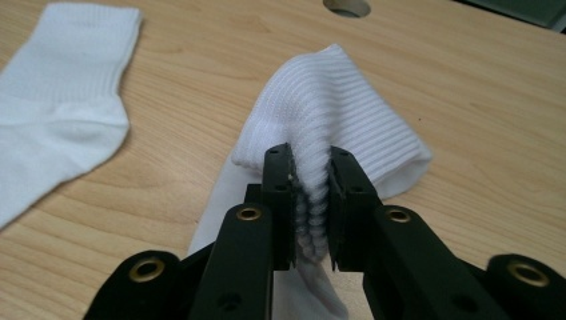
What depth does the camera see the surface at [475, 110] at in cm?
Answer: 21.8 centimetres.
From this vantage point, how far off is the surface at [167, 67] in cm?
Answer: 21.0 centimetres.
How far does the camera sit from the surface at [50, 75] in cm?
Answer: 18.8 centimetres.
At what distance from the camera does the surface at [232, 136] appear in cm?
Answer: 17.9 centimetres.
I need to know: is the surface at [75, 258] over 25 centimetres from the camera? Reply YES or NO.
Answer: NO.
Estimate the distance from the camera to the surface at [120, 31]. Report lengths in cm.
Answer: 21.9 centimetres.
